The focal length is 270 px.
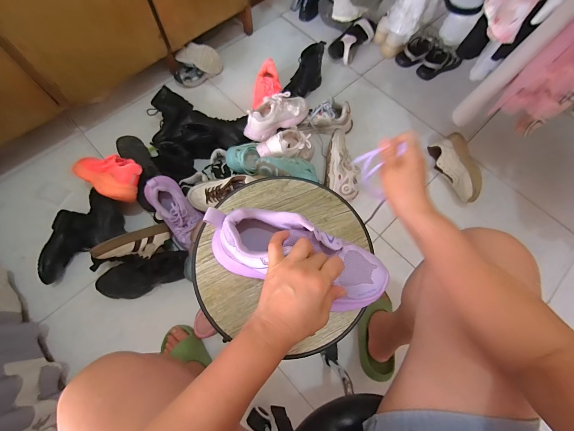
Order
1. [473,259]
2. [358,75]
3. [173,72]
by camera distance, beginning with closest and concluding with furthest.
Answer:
[473,259]
[173,72]
[358,75]

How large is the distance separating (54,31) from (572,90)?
4.060 feet

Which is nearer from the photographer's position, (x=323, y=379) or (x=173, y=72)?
(x=323, y=379)

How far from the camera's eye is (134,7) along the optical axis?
0.775 metres

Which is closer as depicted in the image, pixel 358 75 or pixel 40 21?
pixel 40 21

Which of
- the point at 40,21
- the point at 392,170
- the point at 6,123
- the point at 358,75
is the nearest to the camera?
the point at 392,170

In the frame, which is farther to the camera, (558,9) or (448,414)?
(558,9)

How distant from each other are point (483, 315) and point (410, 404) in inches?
6.90

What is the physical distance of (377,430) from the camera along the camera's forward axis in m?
0.396

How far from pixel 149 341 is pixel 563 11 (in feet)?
4.021

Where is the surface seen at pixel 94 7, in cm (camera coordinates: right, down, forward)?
(-51.1, -55.1, 71.5)

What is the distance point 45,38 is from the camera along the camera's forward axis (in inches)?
26.79

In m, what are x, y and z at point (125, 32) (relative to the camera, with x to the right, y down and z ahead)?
(-0.480, -0.543, 0.799)

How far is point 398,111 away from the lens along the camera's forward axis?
3.325ft

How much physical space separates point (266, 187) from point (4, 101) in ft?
2.565

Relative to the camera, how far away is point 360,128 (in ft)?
3.356

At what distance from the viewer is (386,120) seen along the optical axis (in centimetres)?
100.7

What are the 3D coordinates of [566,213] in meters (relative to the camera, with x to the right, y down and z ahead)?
(0.929, -0.008, 0.895)

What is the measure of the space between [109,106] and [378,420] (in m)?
1.186

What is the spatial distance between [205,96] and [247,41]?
0.357m

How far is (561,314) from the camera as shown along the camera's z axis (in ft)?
2.997

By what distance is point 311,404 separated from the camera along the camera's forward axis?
0.692m

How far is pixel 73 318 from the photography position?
725mm
